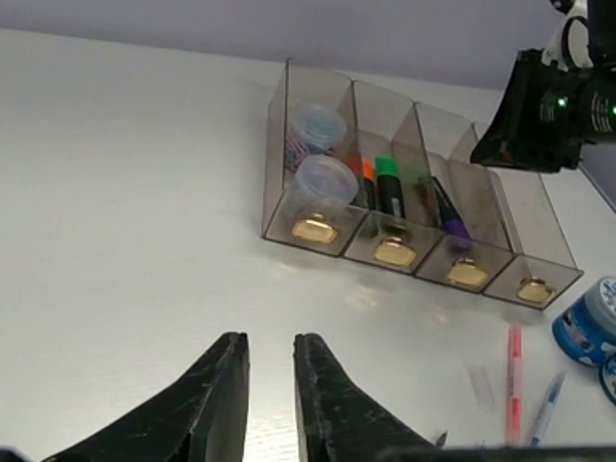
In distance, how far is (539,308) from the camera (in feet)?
2.14

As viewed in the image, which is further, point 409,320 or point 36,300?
point 409,320

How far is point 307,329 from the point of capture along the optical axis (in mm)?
525

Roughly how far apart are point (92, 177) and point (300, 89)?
276 mm

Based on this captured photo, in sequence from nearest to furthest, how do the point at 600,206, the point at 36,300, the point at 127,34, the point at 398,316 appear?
the point at 36,300 → the point at 398,316 → the point at 127,34 → the point at 600,206

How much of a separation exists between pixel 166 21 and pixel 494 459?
752 mm

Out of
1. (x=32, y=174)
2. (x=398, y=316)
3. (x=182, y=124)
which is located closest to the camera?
(x=32, y=174)

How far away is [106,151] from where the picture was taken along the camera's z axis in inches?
22.88

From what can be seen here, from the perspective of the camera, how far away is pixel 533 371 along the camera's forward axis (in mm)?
593

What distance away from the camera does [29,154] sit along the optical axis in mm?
542

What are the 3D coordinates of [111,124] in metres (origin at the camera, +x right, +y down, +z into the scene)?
(-0.190, -0.102, 0.610)

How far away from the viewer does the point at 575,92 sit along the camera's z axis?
49.4 centimetres

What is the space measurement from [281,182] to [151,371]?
0.21m

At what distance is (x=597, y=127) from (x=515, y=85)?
95 mm

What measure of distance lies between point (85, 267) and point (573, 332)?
18.19 inches

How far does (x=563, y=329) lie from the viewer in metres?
0.63

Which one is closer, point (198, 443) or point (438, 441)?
point (198, 443)

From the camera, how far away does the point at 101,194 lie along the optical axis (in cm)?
54.2

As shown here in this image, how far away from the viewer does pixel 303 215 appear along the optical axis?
0.56 metres

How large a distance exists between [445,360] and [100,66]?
18.09 inches

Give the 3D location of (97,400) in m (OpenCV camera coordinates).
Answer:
(-0.143, 0.114, 0.413)

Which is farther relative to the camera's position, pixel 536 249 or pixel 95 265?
pixel 536 249

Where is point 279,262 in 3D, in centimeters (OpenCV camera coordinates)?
(-2.6, 2.9, 56.8)
